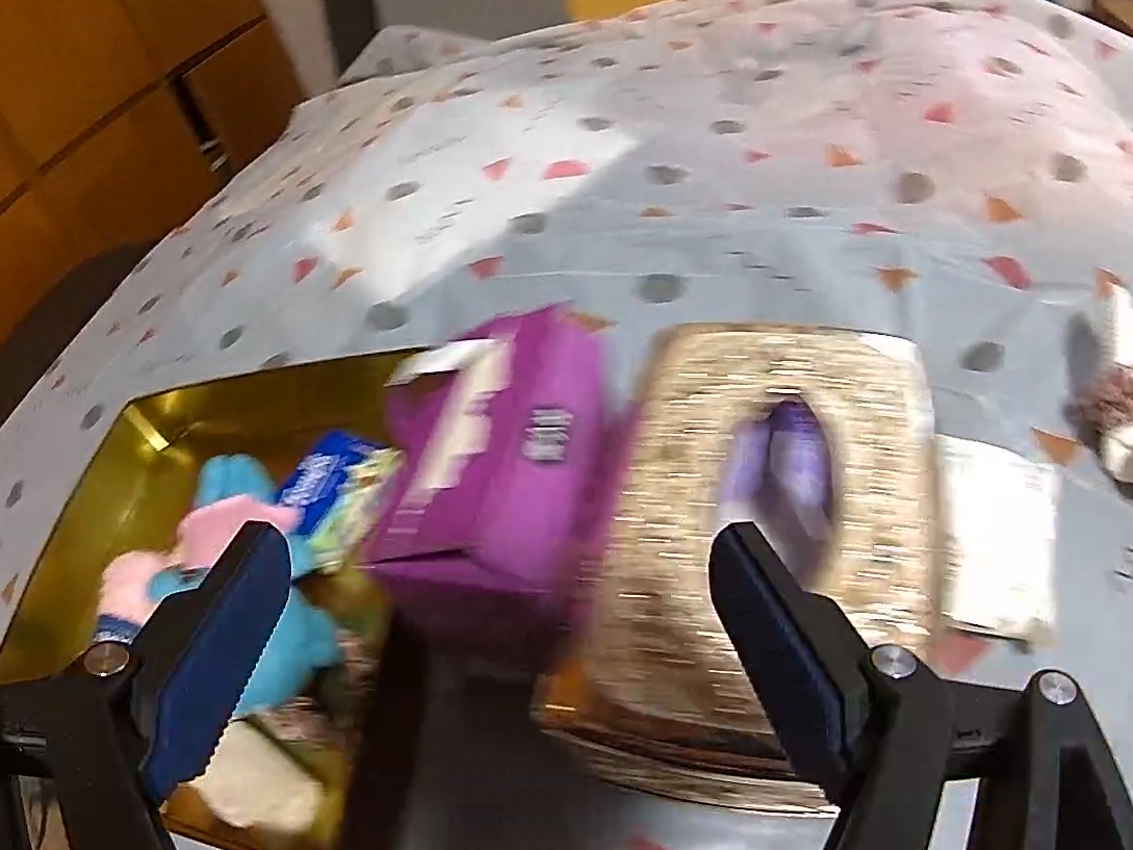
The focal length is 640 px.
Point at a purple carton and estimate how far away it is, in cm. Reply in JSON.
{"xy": [480, 545], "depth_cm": 16.5}
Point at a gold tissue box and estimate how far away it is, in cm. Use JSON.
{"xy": [653, 696], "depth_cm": 15.2}
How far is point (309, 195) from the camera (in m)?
0.660
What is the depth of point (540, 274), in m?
0.470
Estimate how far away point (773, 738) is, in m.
0.133
